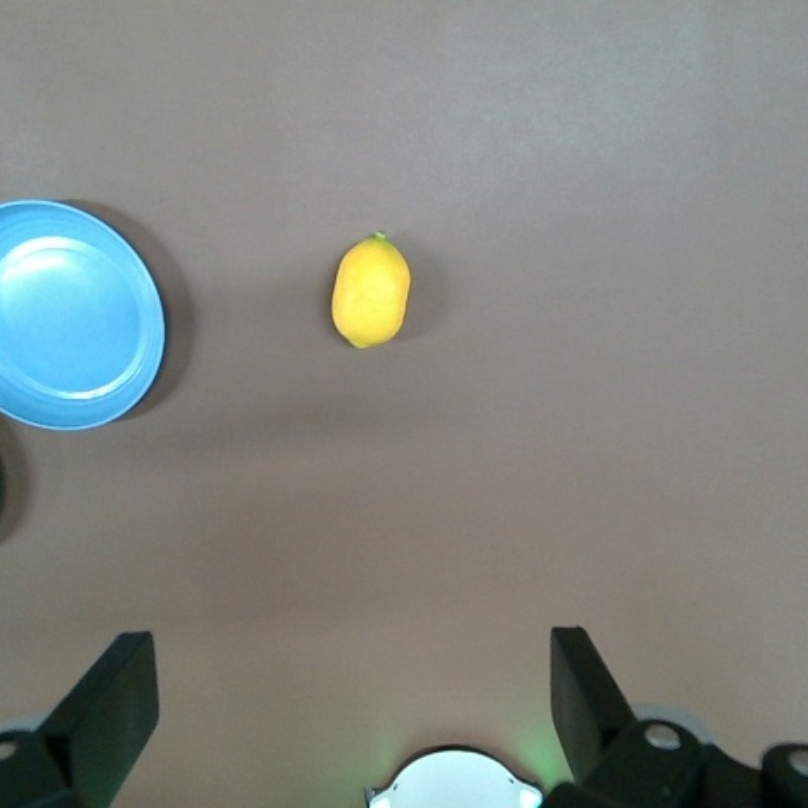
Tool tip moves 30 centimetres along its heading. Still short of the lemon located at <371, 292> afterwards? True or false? True.
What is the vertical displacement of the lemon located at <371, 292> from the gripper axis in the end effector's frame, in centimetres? 9.7 centimetres up.
